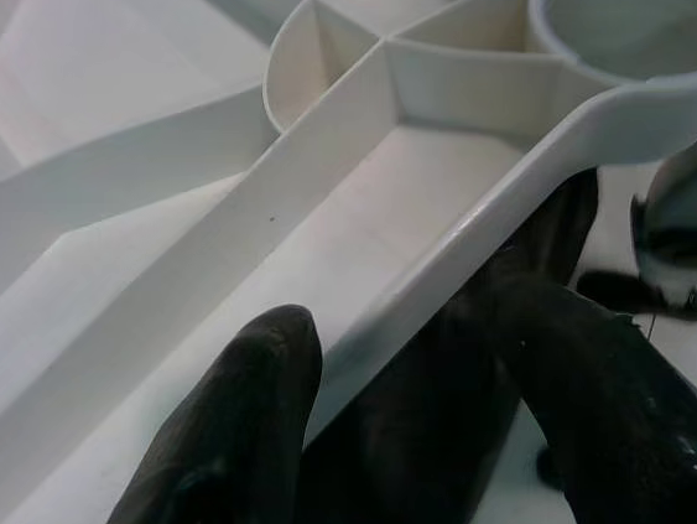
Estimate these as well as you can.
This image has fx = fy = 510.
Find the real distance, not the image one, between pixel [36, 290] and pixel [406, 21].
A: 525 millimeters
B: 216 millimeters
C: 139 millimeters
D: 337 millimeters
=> C: 139 millimeters
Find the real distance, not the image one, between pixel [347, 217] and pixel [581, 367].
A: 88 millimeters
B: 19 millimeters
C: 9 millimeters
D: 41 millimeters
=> A: 88 millimeters
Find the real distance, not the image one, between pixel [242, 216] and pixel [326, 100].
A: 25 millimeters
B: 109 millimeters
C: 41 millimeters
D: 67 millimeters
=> C: 41 millimeters
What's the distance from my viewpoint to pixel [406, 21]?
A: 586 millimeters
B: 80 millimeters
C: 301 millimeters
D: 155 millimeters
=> D: 155 millimeters
